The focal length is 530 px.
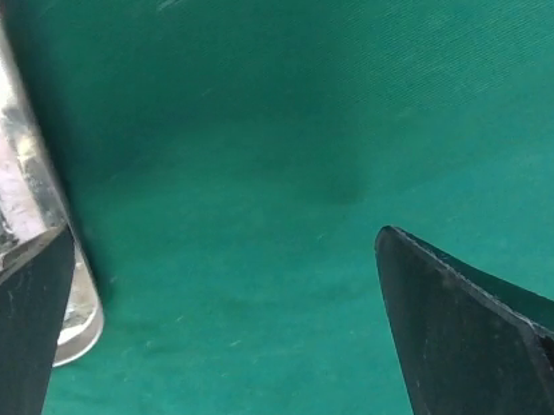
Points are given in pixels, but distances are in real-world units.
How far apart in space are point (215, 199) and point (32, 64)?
0.208 ft

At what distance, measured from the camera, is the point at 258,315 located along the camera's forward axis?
0.660ft

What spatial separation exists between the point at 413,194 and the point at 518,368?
0.090 metres

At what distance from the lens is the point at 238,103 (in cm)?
13.4

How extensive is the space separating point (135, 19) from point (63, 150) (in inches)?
1.67

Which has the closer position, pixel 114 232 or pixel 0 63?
pixel 0 63

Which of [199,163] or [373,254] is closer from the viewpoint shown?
[199,163]

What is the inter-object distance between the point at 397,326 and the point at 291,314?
0.071 meters

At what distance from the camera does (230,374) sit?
22.8 centimetres

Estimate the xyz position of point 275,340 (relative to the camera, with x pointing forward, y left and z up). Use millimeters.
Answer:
(216, 1, -54)

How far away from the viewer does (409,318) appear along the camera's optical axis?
0.130 metres

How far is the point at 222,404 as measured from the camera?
247mm

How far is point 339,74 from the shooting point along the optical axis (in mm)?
133

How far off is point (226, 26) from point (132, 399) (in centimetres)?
17.7

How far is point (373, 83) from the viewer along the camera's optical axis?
13.7cm

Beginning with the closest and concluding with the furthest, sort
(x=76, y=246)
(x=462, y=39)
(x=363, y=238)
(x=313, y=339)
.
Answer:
1. (x=462, y=39)
2. (x=76, y=246)
3. (x=363, y=238)
4. (x=313, y=339)

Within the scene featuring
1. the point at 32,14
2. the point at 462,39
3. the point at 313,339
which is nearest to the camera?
the point at 32,14

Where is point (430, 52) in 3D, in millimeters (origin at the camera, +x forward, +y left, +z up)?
(133, -38, 39)

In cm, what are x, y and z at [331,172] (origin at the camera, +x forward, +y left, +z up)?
(15.6, -1.6, 1.0)

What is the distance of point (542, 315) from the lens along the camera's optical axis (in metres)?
0.089

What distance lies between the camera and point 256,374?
0.761 ft

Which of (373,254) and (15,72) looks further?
(373,254)
